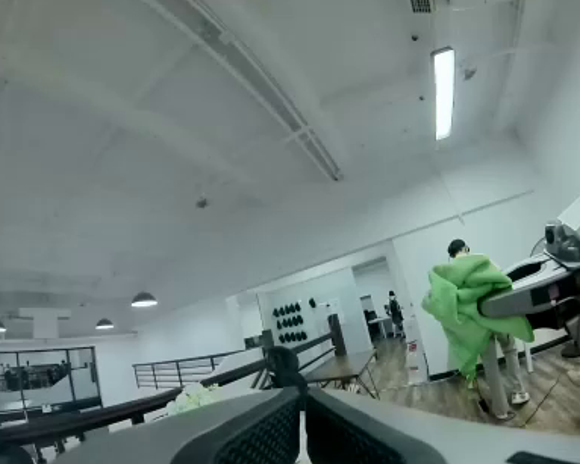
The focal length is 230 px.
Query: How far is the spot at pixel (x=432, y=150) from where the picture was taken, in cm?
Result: about 332.3 cm
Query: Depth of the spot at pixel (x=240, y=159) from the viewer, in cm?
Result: about 327.9 cm
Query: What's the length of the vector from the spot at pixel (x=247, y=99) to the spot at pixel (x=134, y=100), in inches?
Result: about 47.7 in
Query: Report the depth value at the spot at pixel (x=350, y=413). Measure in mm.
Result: about 66 mm
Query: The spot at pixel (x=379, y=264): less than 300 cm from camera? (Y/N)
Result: N
